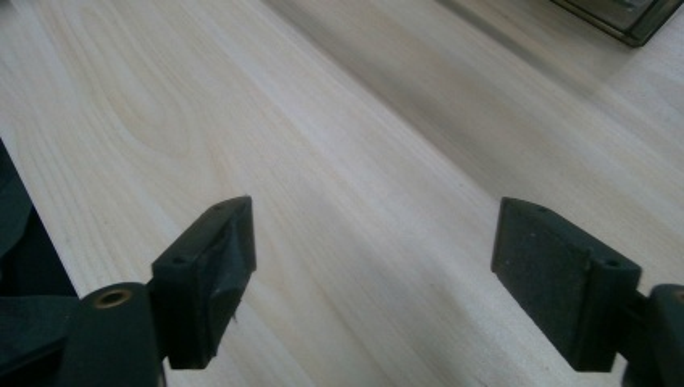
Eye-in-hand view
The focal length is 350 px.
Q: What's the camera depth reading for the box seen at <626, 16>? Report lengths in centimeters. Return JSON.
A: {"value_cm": 17.1}
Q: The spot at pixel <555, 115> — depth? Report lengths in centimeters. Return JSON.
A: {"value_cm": 15.8}
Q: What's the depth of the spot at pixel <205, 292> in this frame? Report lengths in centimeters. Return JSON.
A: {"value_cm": 6.8}
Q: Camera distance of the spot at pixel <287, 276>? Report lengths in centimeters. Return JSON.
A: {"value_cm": 13.3}
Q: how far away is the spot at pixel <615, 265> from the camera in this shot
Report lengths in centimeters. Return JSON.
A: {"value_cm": 6.5}
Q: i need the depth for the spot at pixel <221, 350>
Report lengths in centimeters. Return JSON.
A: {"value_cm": 12.3}
